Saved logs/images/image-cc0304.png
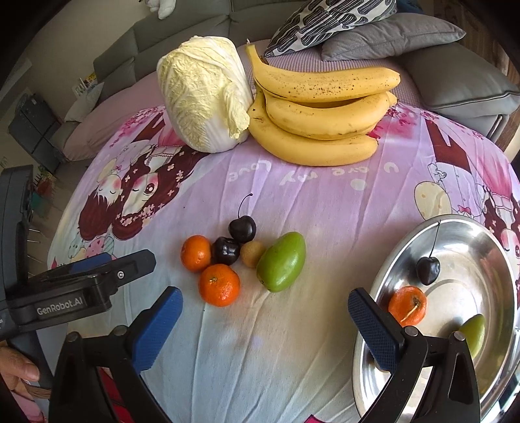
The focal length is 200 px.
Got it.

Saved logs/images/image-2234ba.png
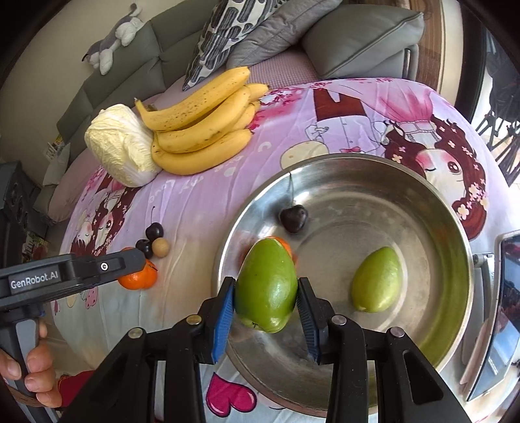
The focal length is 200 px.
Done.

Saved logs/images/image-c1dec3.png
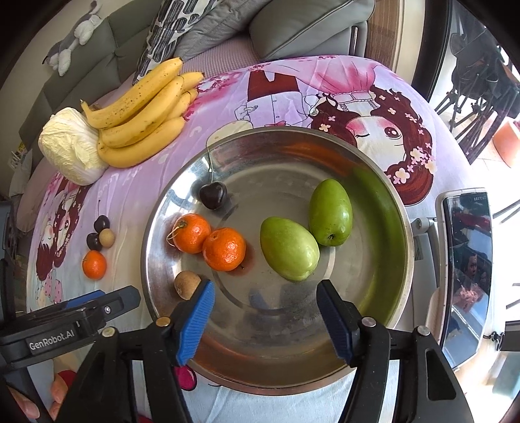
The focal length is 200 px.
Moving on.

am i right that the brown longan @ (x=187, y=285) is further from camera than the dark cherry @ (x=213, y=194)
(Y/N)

N

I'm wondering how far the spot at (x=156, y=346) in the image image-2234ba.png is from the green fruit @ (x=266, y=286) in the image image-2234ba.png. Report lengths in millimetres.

62

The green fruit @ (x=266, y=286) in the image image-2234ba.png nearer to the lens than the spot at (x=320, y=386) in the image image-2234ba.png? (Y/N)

Y

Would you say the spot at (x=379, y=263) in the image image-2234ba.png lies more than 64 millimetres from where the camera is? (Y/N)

Y

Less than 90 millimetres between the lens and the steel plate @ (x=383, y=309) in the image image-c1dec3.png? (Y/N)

N

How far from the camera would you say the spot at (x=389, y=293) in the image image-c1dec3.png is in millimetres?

126

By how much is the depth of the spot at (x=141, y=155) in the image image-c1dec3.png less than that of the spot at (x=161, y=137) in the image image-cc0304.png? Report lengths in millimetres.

83

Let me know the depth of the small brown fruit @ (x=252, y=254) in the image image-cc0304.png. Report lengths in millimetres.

186

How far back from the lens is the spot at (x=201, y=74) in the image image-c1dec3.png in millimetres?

251

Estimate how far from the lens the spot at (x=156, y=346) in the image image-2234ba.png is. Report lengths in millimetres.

64

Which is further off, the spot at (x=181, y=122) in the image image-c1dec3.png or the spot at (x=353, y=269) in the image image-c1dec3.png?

spot at (x=181, y=122) in the image image-c1dec3.png

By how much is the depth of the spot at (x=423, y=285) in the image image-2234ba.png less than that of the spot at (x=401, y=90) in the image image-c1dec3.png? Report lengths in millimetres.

75

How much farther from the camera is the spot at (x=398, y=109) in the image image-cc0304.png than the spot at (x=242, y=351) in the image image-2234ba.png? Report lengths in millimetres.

110

